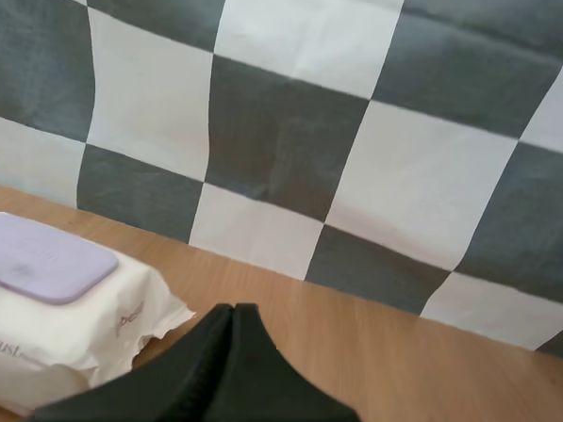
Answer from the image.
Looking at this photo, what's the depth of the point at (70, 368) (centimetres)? 20.0 centimetres
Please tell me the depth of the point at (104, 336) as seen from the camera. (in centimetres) 22.3 centimetres
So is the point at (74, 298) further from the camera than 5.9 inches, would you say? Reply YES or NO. YES
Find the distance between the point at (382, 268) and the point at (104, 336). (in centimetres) 32.3 centimetres
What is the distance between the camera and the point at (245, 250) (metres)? 0.464 metres
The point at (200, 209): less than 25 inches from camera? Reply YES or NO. YES
